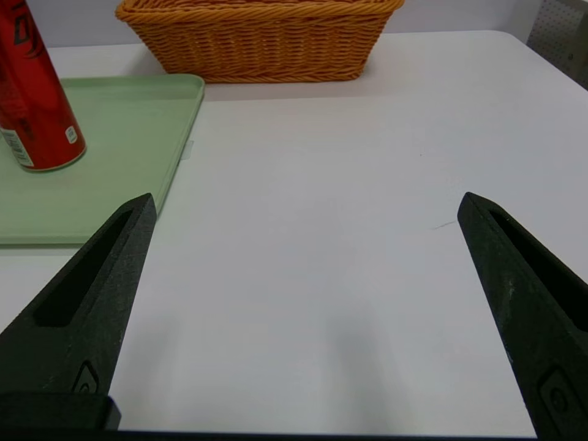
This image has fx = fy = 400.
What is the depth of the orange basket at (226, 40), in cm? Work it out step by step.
True span ≈ 24.1 cm
Edges: (143, 41), (375, 41)
Span in the image = 375 − 143 = 232 px
Distance from the camera = focal length × true span ÷ span in the image = 400 × 24.1 ÷ 232 = 41.6 cm
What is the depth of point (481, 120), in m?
0.37
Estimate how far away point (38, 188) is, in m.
0.32
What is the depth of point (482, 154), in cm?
32.6
